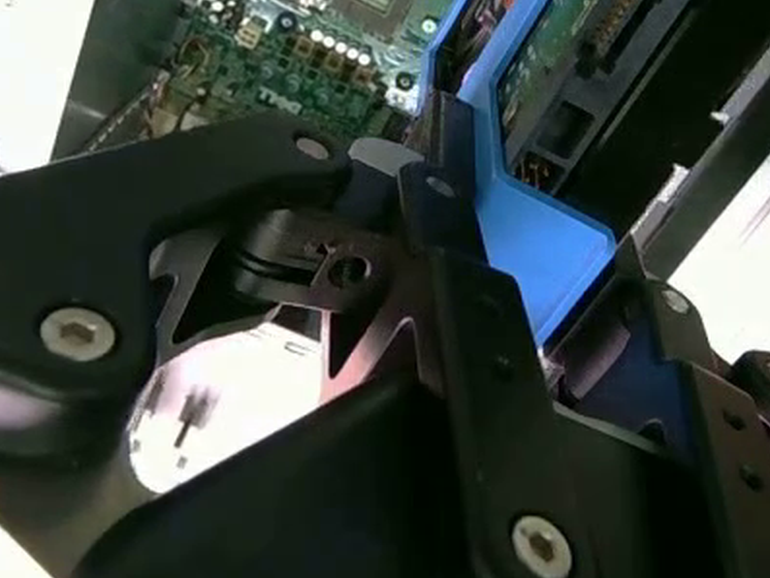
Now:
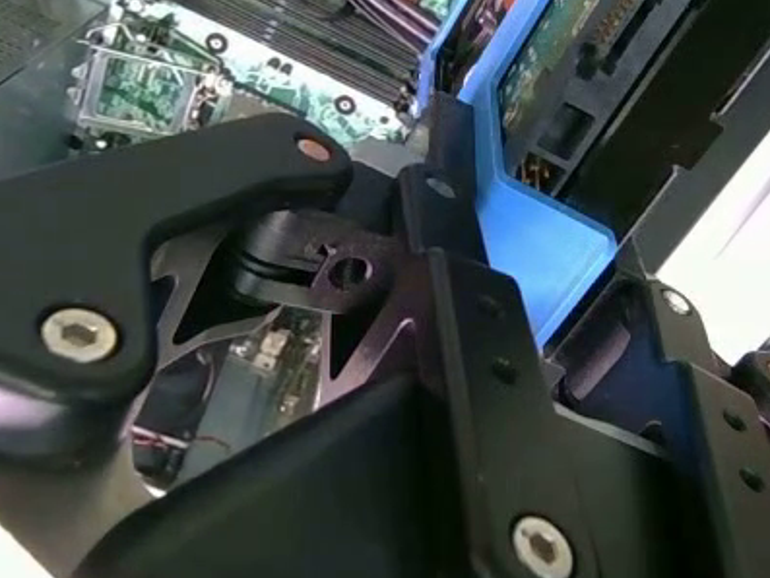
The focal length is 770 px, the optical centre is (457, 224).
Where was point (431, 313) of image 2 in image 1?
on the gripper
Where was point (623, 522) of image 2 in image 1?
on the gripper
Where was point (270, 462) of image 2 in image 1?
on the gripper
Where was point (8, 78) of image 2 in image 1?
out of view
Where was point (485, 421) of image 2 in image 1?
on the gripper
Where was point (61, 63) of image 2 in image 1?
out of view
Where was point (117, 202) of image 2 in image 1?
on the gripper
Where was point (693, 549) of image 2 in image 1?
on the gripper
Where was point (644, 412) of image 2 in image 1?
on the gripper
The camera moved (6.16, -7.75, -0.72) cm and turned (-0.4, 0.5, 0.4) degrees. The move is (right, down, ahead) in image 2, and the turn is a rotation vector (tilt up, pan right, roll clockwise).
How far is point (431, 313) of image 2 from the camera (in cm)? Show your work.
Match in image 1: it moves with the camera, so can't triangulate
Depth: about 8.7 cm
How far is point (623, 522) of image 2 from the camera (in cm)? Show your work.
Match in image 1: it moves with the camera, so can't triangulate
Depth: about 7.9 cm
